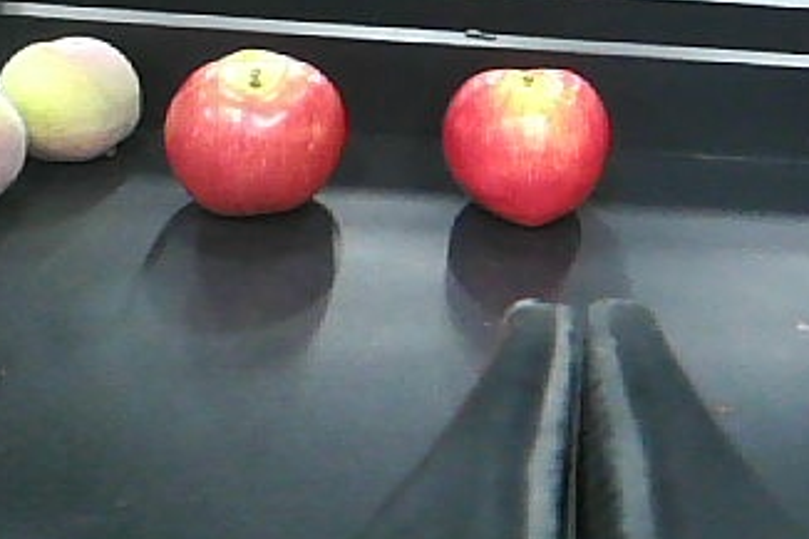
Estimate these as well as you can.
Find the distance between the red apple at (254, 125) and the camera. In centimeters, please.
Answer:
67.7 cm.
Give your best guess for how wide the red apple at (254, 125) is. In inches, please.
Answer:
3.9 in.
